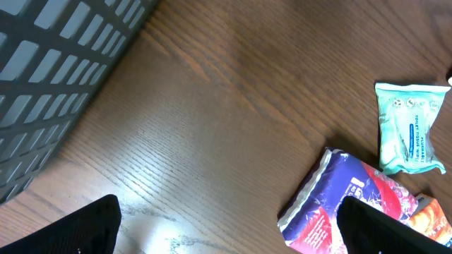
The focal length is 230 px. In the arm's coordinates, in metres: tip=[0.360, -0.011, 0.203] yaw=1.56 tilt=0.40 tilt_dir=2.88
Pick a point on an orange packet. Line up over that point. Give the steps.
Orange packet: pixel (427, 221)
Spot straight below the gripper: (210, 141)
Offset right in the image: about 0.291 m
Offset up in the image: about -0.106 m
Image right, in the arm's axes = (cos(yaw), sin(yaw)) = (cos(1.56), sin(1.56)) = (0.011, 1.000)
Image up, in the arm's axes = (-sin(yaw), cos(yaw)) = (-1.000, 0.011)
Move = offset right * image right + offset up * image up = 0.291 * (0.011, 1.000) + (-0.106) * (-1.000, 0.011) = (0.109, 0.290) m
New position = tip + move = (0.360, -0.011) + (0.109, 0.290) = (0.469, 0.279) m
Distance to move = sqrt(0.109^2 + 0.290^2) = 0.310 m
Lined up before moving (within 0.02 m)? 0.310 >= 0.02, so no
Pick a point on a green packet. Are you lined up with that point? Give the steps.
Green packet: pixel (410, 103)
Spot straight below the gripper: (210, 141)
Offset right in the image: about 0.255 m
Offset up in the image: about 0.053 m
Image right, in the arm's axes = (cos(yaw), sin(yaw)) = (cos(1.56), sin(1.56)) = (0.011, 1.000)
Image up, in the arm's axes = (-sin(yaw), cos(yaw)) = (-1.000, 0.011)
Move = offset right * image right + offset up * image up = 0.255 * (0.011, 1.000) + 0.053 * (-1.000, 0.011) = (-0.050, 0.256) m
New position = tip + move = (0.360, -0.011) + (-0.050, 0.256) = (0.310, 0.245) m
Distance to move = sqrt((-0.050)^2 + 0.256^2) = 0.261 m
Lined up (within 0.02 m)? 0.261 >= 0.02, so no
